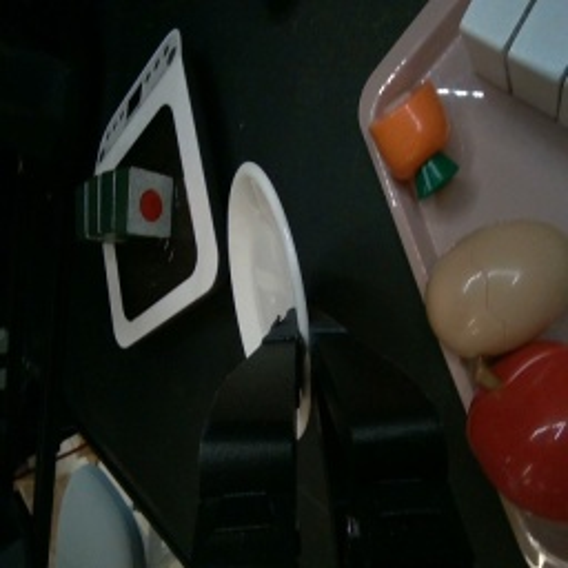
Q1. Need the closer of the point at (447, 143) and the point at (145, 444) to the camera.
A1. The point at (447, 143).

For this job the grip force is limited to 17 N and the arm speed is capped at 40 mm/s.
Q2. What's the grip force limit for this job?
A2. The grip force limit is 17 N.

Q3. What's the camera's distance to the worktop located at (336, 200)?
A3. 227 mm.

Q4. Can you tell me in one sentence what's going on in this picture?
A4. A black gripper holds the rim of a white dish above a dark surface, with a pink tray of toy food on the right and a white-framed black item with a small block on it on the left.

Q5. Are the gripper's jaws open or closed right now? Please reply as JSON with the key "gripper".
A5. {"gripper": "closed"}

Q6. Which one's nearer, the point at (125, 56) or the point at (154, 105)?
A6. The point at (154, 105).

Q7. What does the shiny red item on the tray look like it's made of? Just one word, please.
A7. Plastic

